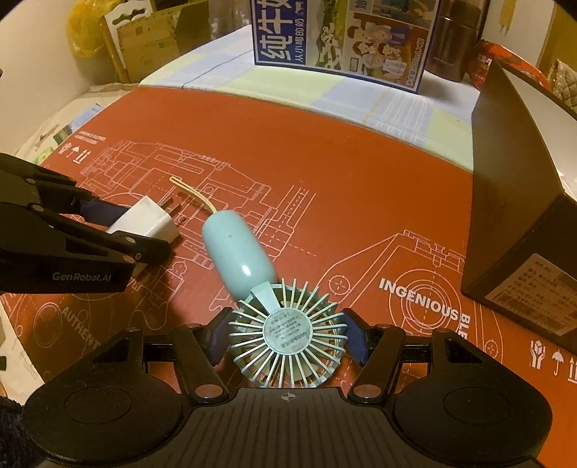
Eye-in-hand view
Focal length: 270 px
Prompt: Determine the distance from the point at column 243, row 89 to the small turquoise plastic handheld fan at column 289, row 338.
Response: approximately 35.3 cm

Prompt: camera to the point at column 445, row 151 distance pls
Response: approximately 26.7 cm

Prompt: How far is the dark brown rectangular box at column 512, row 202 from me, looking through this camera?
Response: approximately 13.1 cm

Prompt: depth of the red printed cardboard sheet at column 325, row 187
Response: approximately 23.1 cm

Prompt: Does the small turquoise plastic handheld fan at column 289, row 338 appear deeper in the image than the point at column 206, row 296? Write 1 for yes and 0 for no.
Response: 0

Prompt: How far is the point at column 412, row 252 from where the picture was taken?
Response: approximately 19.6 cm

